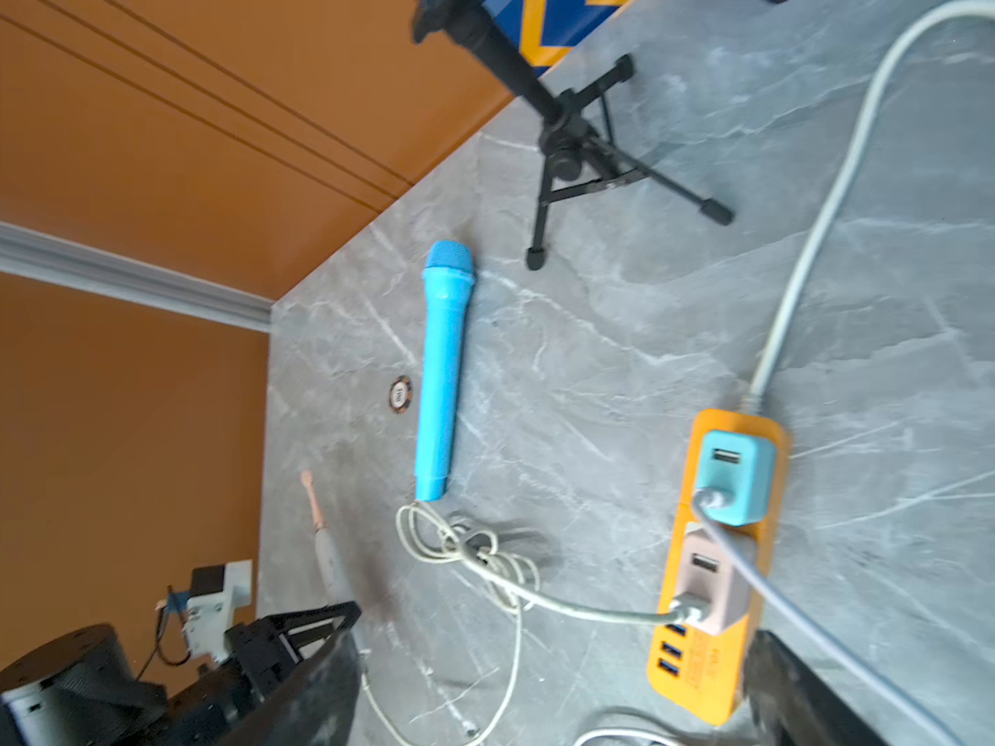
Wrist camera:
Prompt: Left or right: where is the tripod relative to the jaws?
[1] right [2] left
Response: [1]

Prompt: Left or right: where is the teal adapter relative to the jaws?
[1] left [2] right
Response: [2]

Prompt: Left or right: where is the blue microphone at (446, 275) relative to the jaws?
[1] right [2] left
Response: [2]

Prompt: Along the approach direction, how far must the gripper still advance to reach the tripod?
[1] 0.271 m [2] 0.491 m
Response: [1]

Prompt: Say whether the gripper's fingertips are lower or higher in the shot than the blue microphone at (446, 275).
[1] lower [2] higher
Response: [1]

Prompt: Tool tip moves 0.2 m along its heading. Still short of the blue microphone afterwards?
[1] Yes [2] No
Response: [1]

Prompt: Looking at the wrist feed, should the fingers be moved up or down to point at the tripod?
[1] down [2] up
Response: [2]

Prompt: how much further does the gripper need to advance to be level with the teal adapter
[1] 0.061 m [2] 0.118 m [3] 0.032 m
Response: [2]

